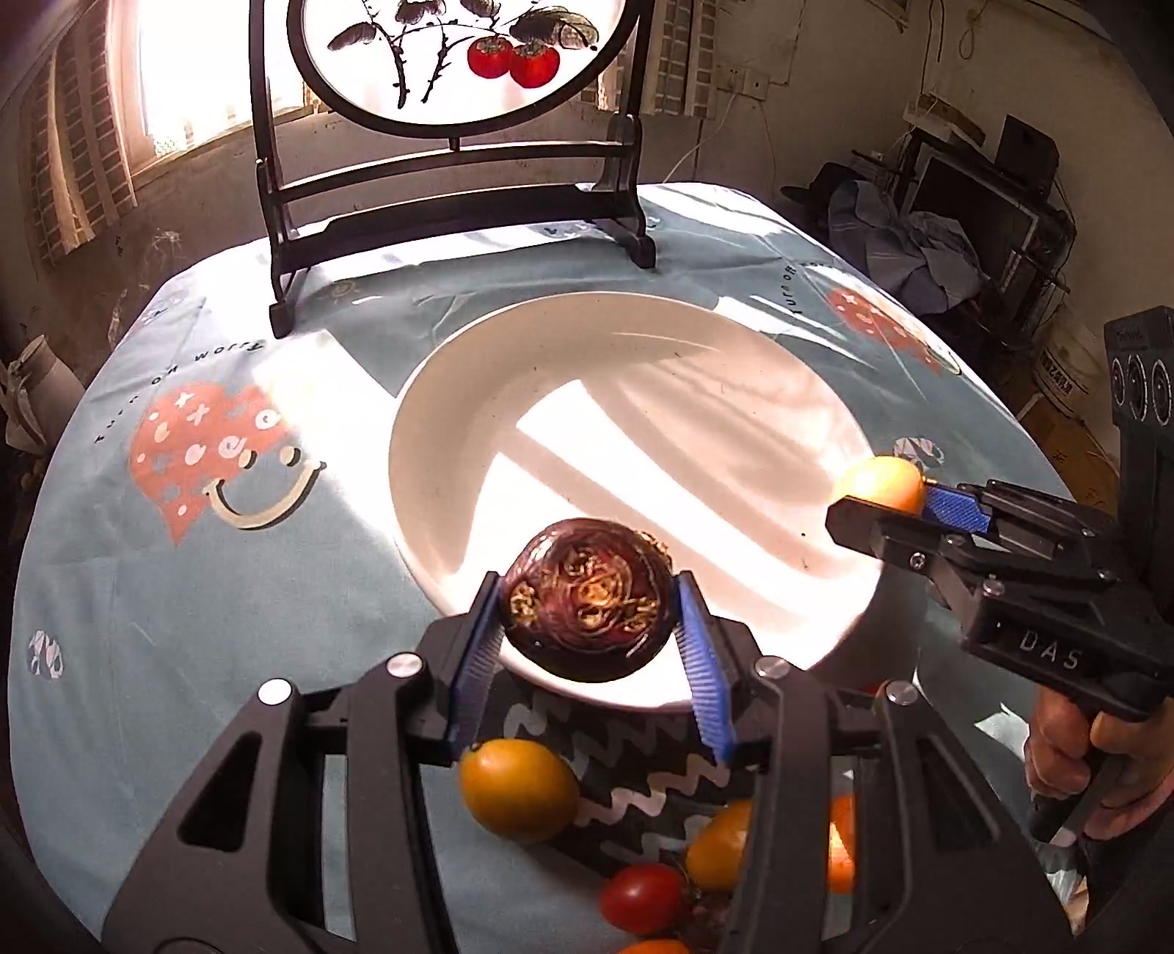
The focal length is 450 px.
Prompt: If I'm facing the camera, should I look to my left or right of the smile at pixel (257,519) to find the yellow-green fruit at pixel (517,787)?
Response: left

Prompt: Using only one horizontal arrow key, which one, right or left, walks a crosshair from the smile at pixel (257,519) onto the yellow-green fruit at pixel (517,787)?
Response: right

Prompt: Suppose the smile at pixel (257,519) and the yellow-green fruit at pixel (517,787) traded spots. Would the smile at pixel (257,519) then be nearer the camera than the yellow-green fruit at pixel (517,787)?
Response: yes

